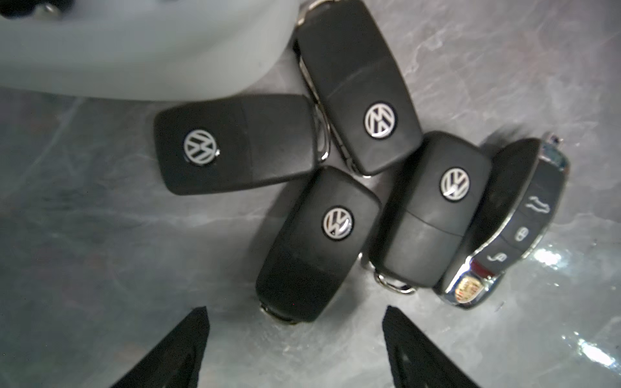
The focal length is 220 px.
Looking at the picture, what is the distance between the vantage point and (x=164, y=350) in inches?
2.73

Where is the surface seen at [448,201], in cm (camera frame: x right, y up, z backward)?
(6.3, -0.3, -9.2)

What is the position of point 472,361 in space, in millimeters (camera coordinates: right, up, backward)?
(95, -85, -118)

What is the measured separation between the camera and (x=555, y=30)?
0.10 m

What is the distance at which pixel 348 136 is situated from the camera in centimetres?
9.0

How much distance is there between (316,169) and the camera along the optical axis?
9.2cm

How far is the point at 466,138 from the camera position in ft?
0.35

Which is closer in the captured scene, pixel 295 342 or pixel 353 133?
pixel 353 133

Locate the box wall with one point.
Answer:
(134,50)

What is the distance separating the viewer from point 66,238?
3.99 inches

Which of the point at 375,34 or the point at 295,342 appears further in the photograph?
the point at 295,342

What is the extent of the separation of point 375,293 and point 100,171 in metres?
0.14

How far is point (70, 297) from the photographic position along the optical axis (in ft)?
0.34

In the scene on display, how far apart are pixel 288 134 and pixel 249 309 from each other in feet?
0.27

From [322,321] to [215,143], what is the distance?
0.314 ft

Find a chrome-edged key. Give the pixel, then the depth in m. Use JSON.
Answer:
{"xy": [511, 228], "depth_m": 0.090}

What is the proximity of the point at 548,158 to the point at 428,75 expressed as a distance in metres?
0.06

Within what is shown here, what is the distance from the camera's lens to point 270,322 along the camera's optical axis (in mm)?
110
